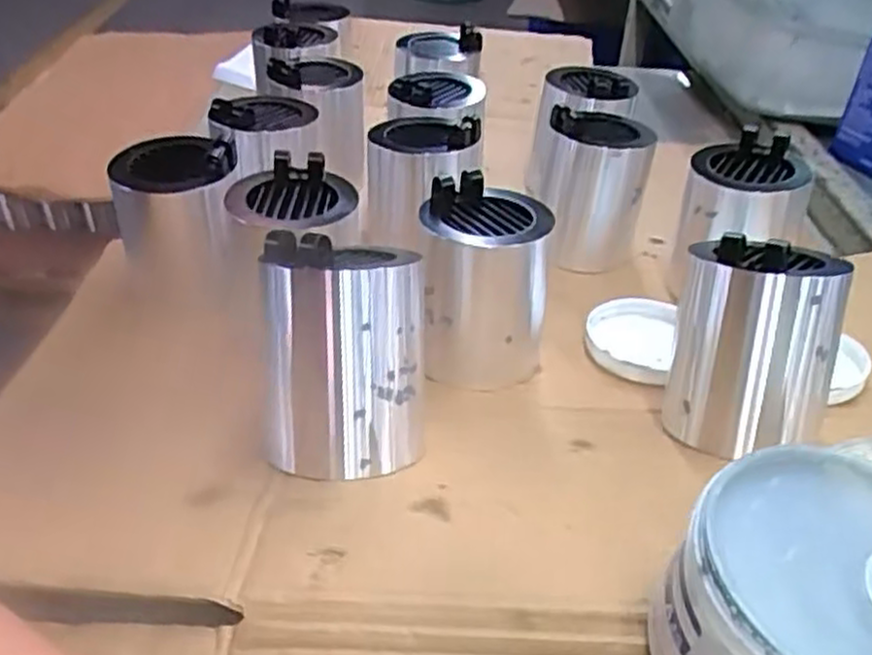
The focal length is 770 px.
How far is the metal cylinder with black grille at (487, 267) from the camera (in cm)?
51.3
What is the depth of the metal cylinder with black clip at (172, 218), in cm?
55.2
